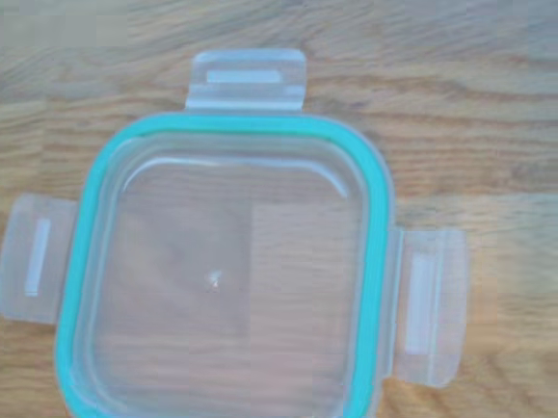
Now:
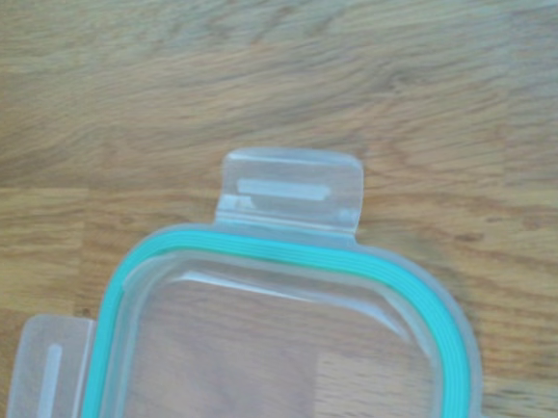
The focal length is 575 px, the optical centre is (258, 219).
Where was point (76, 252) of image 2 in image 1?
[36, 155]
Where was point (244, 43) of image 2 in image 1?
out of view
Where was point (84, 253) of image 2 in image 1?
[44, 155]
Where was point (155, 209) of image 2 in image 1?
[109, 111]
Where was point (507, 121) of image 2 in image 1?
[383, 21]
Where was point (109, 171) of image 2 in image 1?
[66, 85]
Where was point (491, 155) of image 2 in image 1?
[374, 45]
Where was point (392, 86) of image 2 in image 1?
[301, 1]
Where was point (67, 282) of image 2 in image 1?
[29, 180]
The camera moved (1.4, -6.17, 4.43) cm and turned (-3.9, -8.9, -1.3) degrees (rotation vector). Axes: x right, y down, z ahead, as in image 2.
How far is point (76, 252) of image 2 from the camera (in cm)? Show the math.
Match in image 1: (36, 155)
Lens distortion: small
Corrected for the turn = (36, 155) rotated by (3.9, 8.9, 1.3) degrees = (134, 115)
Disparity in y = 115 - 252 = -137 px
Pixels from centre = 115 - 219 = -104 px
Depth = (focal length * move down - pixels from centre * move ahead) / disparity = (575 * (-6.17) - (-104) * 4.43) / (-137) = (-3547.75 - (-460.72)) / (-137) = -3087.03 / (-137) = 22.5 cm
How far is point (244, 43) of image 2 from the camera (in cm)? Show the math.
Match in image 1: out of view, so can't triangulate
Depth ≈ 20.4 cm
